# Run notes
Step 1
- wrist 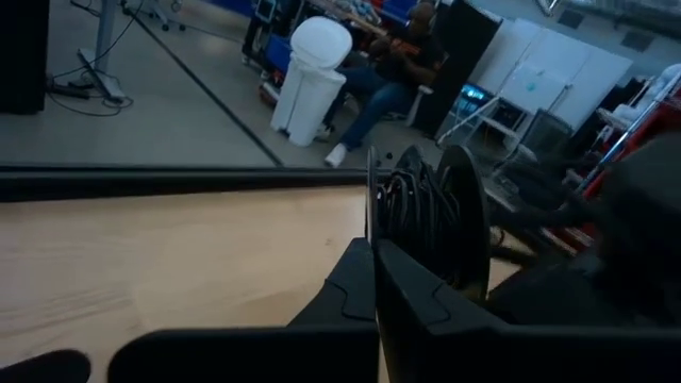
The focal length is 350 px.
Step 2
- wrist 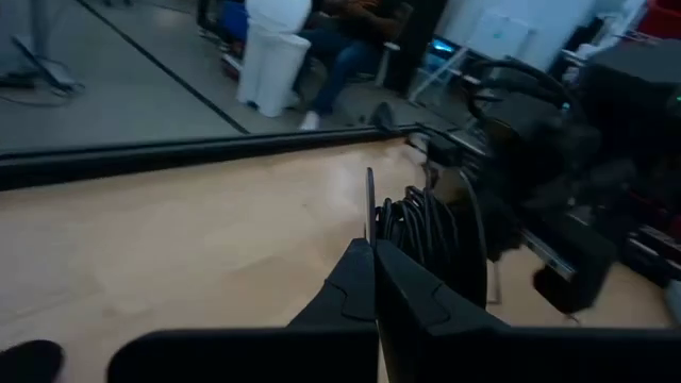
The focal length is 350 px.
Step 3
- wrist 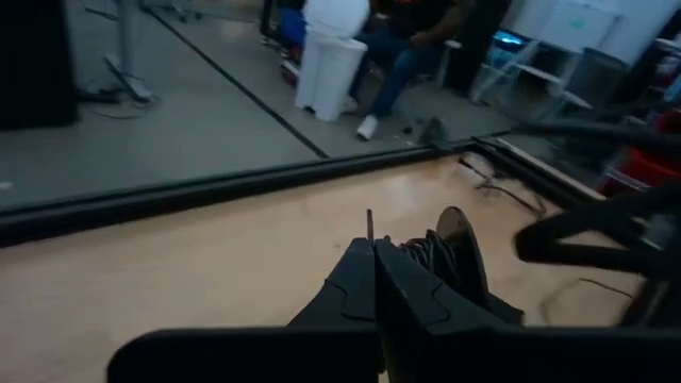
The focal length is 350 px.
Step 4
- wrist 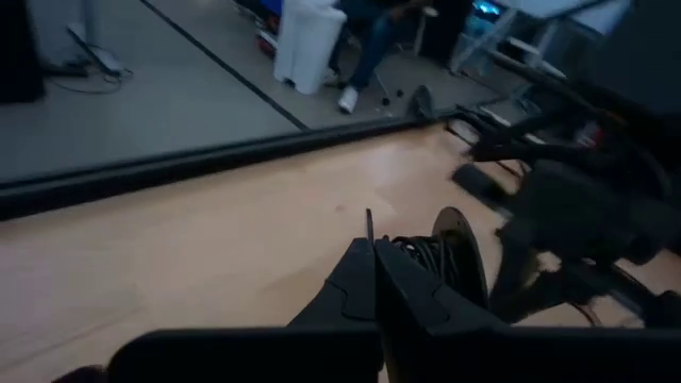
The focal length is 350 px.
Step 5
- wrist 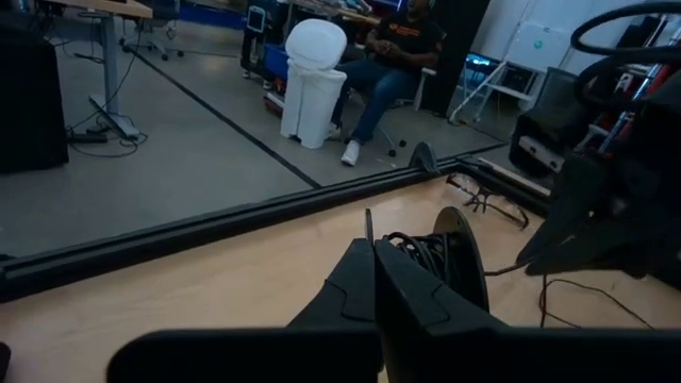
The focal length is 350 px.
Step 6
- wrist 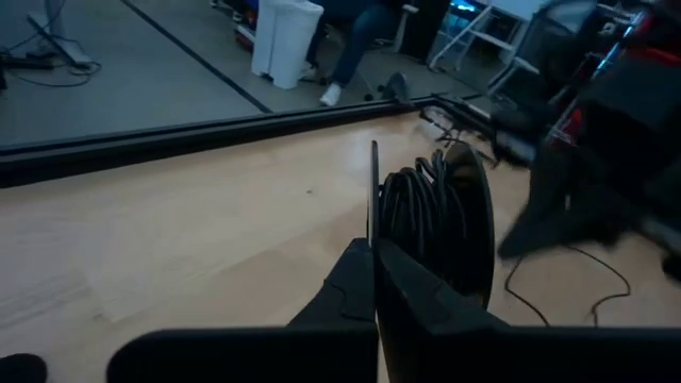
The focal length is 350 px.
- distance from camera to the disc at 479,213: 0.13 metres.
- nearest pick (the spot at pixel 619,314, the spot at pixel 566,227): The spot at pixel 566,227.
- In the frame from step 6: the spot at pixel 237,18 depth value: 3.30 metres.
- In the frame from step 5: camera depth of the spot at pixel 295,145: 2.74 metres.
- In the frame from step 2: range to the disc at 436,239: 0.13 metres.
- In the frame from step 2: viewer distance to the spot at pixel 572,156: 0.24 metres.
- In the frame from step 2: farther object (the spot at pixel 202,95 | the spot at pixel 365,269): The spot at pixel 202,95.
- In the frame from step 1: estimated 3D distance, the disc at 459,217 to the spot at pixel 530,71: 4.75 metres.
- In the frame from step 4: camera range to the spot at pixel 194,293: 0.22 metres.
